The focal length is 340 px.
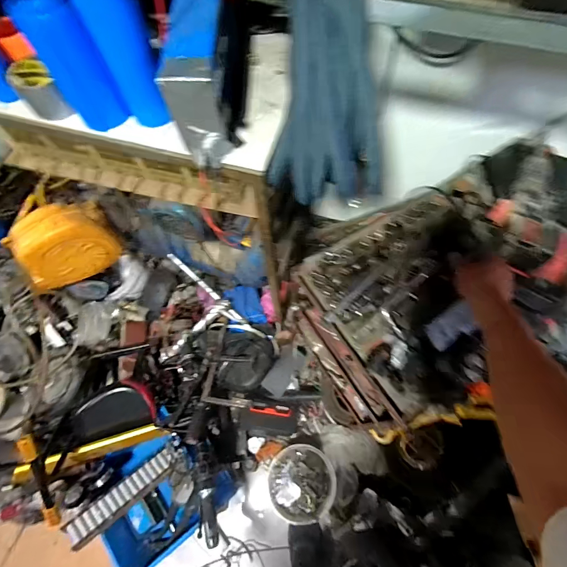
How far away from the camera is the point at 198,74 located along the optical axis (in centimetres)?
46.2

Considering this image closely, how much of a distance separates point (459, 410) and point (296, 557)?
0.783 m

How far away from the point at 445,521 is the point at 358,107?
3.527 feet

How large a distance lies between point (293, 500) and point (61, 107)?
116.5cm

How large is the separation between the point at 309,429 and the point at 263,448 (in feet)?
0.560

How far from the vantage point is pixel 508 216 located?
2.214ft

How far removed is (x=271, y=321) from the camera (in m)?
1.312

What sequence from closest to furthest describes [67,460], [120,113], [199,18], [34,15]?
[34,15]
[199,18]
[120,113]
[67,460]

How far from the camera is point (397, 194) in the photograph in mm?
1100

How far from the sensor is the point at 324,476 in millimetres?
1131

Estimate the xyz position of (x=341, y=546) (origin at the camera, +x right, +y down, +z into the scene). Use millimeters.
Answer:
(190, 832, 1101)

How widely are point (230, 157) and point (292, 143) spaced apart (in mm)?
128

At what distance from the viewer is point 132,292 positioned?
4.470 feet

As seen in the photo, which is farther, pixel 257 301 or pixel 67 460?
pixel 257 301

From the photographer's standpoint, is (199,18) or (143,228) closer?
(199,18)

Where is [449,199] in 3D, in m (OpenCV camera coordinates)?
(0.394, -0.198, 0.782)

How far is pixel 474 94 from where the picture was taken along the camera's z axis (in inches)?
33.46

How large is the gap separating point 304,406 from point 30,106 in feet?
3.636

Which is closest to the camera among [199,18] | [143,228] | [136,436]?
[199,18]

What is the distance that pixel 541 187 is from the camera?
0.702 meters

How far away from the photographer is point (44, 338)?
1324 millimetres

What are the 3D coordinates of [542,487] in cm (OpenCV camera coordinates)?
(25.1, 19.6, 32.0)

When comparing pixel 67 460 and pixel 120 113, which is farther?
pixel 67 460
